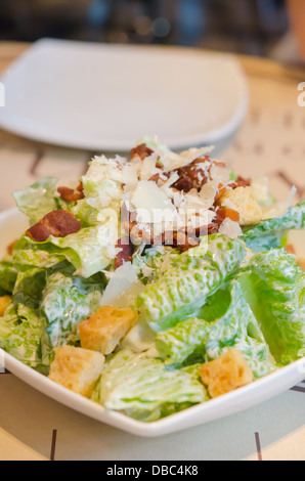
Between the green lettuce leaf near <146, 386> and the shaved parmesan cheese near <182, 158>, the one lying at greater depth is the shaved parmesan cheese.
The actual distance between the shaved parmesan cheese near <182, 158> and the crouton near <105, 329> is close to 10.2 centimetres.
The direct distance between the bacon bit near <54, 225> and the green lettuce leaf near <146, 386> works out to 8.8 centimetres.
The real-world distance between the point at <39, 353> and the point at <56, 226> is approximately 5.5 centimetres.
